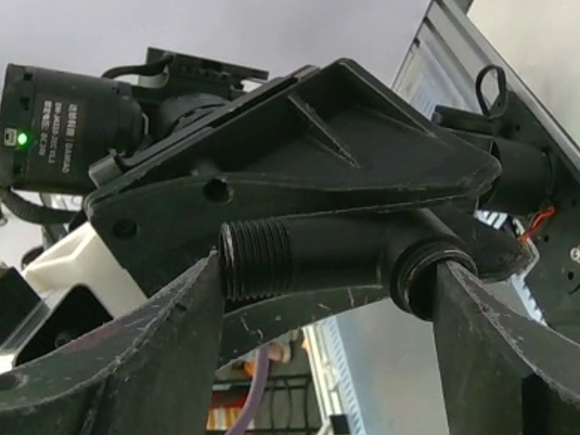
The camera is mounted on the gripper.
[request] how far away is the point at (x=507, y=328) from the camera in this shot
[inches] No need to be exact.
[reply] approx. 4 in
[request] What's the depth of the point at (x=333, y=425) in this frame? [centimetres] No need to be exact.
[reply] approx. 80 cm
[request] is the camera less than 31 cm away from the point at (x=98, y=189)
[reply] yes
